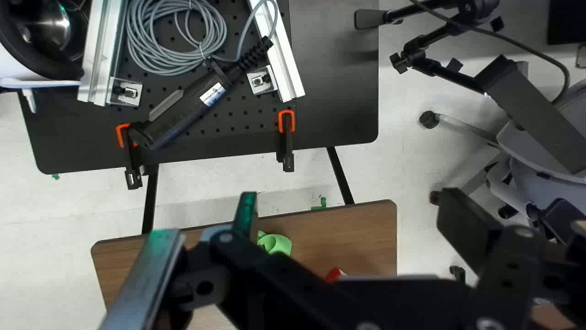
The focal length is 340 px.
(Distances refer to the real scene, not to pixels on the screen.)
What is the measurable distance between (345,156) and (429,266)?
0.705m

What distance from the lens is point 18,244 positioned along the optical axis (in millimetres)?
1349

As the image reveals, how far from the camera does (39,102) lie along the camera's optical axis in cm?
54.6

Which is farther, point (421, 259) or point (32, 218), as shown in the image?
point (421, 259)

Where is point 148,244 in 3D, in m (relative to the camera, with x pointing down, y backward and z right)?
(0.025, -0.107, -0.046)

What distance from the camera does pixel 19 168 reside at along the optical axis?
1276 millimetres

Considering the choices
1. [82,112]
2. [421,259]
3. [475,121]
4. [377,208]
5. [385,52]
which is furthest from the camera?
[421,259]

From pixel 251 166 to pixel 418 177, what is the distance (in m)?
0.731

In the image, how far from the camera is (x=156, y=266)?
0.318 ft

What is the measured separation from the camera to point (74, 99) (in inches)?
21.63

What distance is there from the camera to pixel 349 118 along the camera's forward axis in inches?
24.04

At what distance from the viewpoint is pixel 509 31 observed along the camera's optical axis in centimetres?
131.8

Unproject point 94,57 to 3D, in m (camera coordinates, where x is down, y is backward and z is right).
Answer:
(-0.162, -0.497, -0.296)

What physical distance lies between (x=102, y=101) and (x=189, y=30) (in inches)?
6.87

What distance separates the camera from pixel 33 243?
1.358 m

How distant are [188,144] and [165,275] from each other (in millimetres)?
518

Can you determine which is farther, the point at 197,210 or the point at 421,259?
the point at 421,259

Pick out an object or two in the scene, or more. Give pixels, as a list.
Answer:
- coiled grey cable (141, 36)
